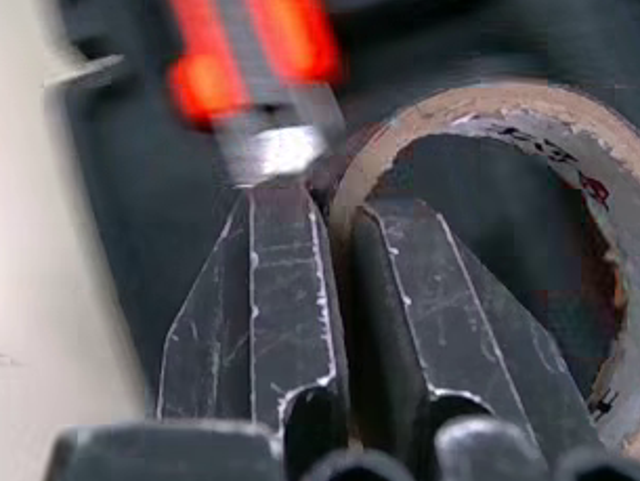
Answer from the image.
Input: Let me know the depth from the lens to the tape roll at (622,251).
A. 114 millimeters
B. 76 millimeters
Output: A.
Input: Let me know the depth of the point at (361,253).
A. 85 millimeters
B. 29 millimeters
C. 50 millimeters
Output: A.
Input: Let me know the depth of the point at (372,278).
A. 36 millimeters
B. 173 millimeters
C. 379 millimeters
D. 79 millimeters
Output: D.
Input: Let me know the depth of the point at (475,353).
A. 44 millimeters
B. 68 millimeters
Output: B.
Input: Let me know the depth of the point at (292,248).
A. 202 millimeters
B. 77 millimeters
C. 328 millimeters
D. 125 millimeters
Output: B.
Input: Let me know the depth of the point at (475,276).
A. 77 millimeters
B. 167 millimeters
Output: A.
